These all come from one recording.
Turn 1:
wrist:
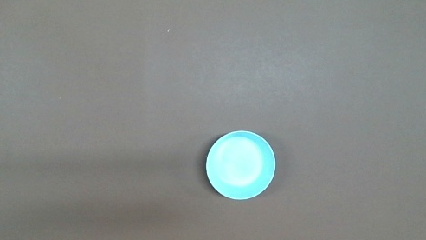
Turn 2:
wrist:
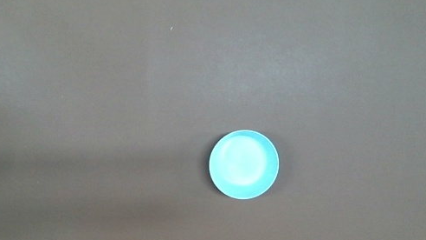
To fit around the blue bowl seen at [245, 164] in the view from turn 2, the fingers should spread 4.8 inches.
